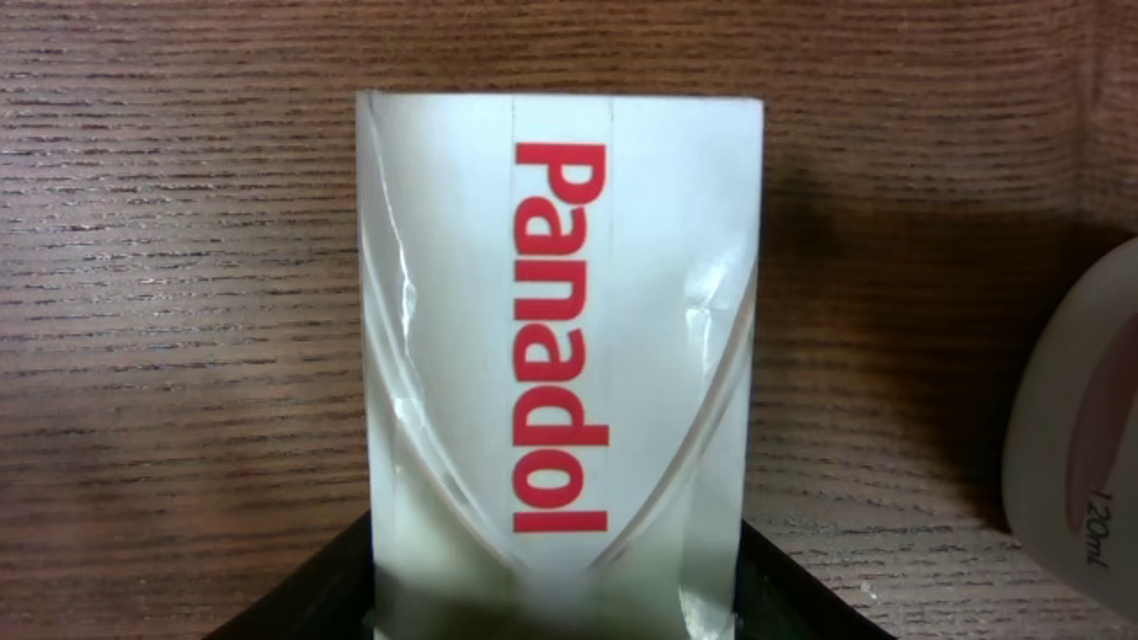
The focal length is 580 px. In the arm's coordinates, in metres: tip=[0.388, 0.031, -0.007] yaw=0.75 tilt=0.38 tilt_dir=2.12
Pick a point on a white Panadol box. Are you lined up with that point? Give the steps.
White Panadol box: pixel (559, 207)
Spot straight below the gripper: (562, 529)
Gap right in the image ≈ -0.003 m
Gap up in the image ≈ 0.049 m
Image right, in the arm's axes = (cos(yaw), sin(yaw)) = (cos(0.75), sin(0.75)) = (0.732, 0.682)
Image up, in the arm's axes = (-sin(yaw), cos(yaw)) = (-0.682, 0.732)
Move = gap right × image right + gap up × image up = -0.003 × (0.732, 0.682) + 0.049 × (-0.682, 0.732) = (-0.036, 0.034) m
Goal = tip + move = (0.388, 0.031) + (-0.036, 0.034) = (0.352, 0.065) m
Distance to move = √((-0.036)² + 0.034²) = 0.050 m
Lined up (within 0.02 m)? 0.050 ≥ 0.02, so no
